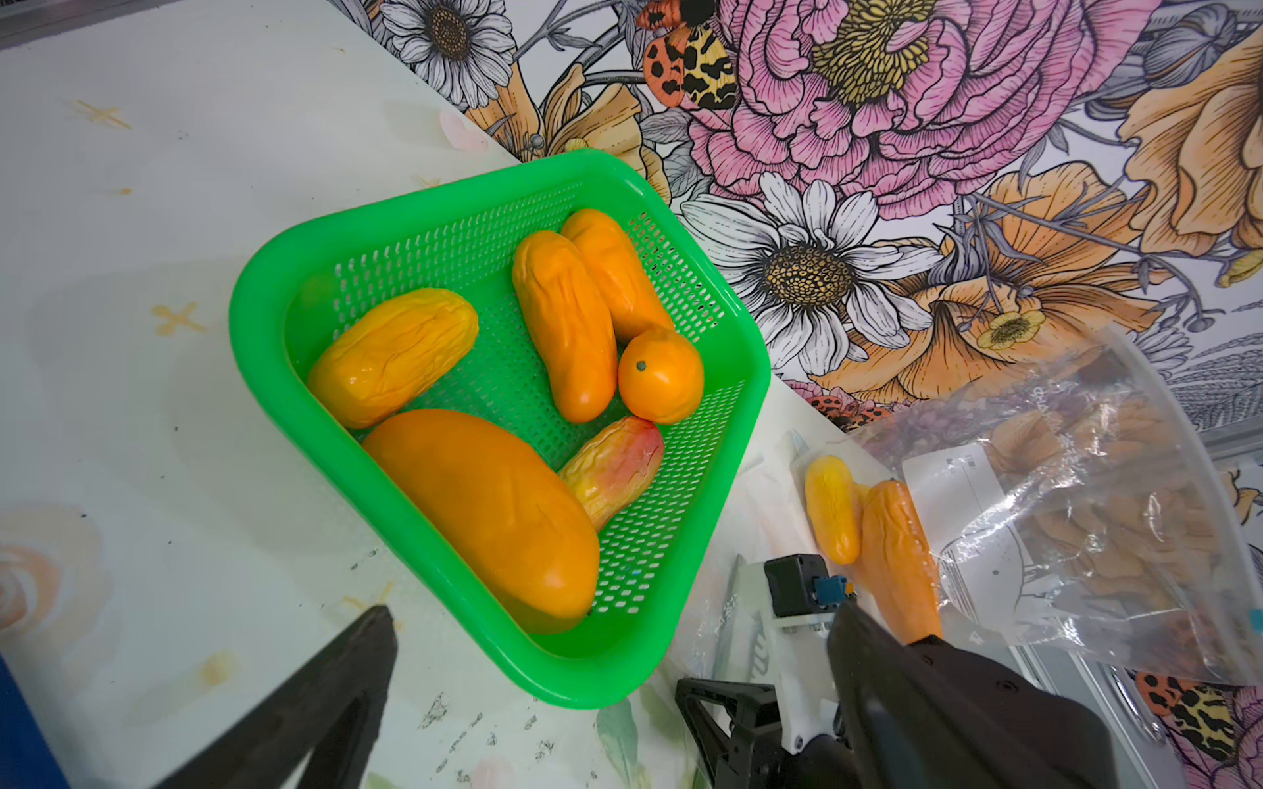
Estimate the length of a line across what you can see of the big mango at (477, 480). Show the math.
Physical size: about 14.5 cm
Opposite edges: (415, 410), (590, 608)
Size in the image = sqrt((590 - 415)^2 + (608 - 410)^2) = 264 px
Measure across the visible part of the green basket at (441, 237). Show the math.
Physical size: about 27.3 cm
Opposite edges: (371, 205), (700, 563)
Size in the image = sqrt((700 - 371)^2 + (563 - 205)^2) = 486 px
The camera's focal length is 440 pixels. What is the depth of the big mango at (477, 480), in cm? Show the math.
Distance = focal length * physical size / size in the image = 440 * 14.5 / 264 = 24.2 cm
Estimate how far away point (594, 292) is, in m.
0.37
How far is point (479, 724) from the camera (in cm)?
24.5
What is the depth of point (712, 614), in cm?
38.4
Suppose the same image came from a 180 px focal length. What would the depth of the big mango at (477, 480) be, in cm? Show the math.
Distance = focal length * physical size / size in the image = 180 * 14.5 / 264 = 9.9 cm
